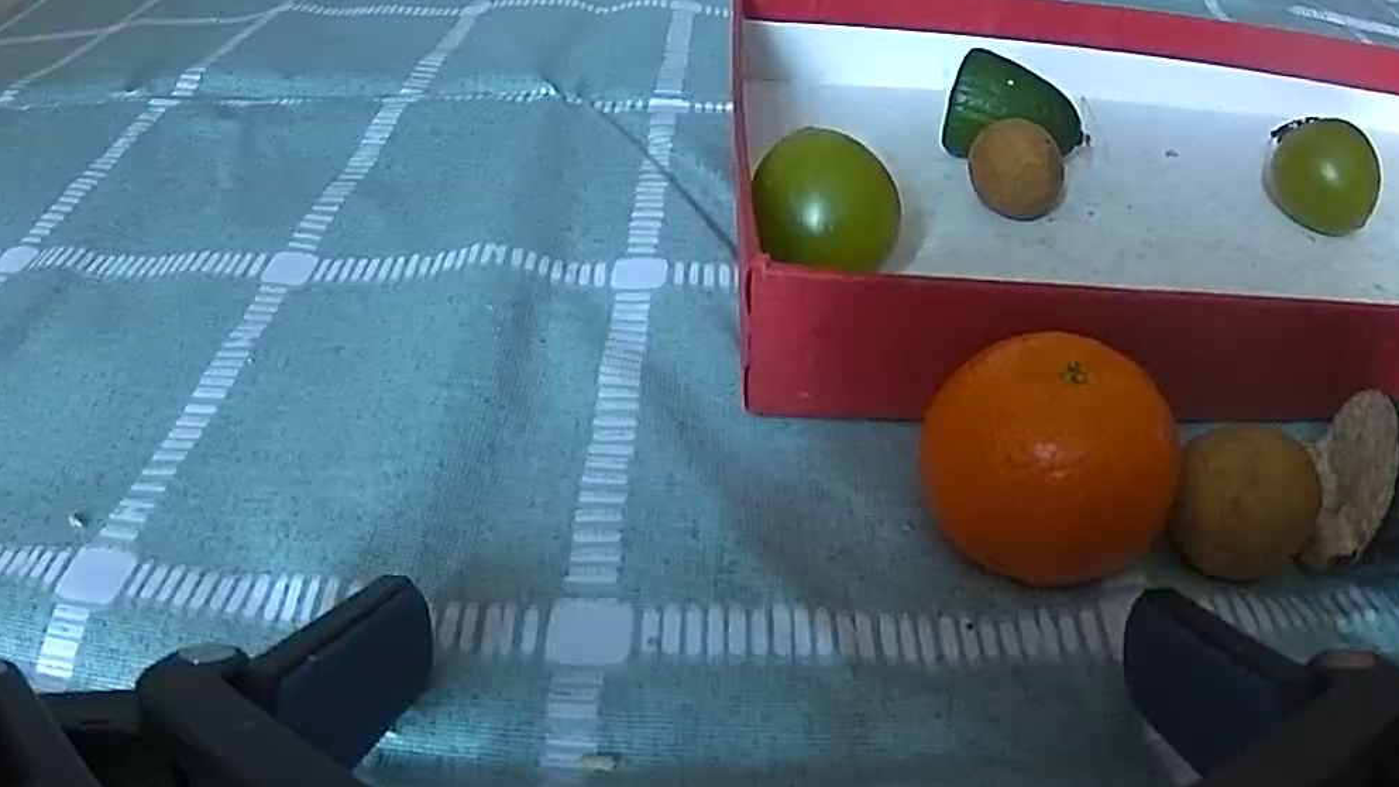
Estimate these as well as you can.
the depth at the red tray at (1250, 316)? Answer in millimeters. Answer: That's 193 millimeters.
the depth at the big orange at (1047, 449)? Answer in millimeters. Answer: That's 158 millimeters.
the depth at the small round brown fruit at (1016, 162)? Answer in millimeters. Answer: That's 261 millimeters.
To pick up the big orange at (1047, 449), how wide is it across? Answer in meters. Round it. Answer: The big orange at (1047, 449): about 0.04 meters.
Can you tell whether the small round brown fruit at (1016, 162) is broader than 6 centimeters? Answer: no
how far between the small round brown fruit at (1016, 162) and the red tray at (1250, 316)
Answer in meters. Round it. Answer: Looks like 0.09 meters.
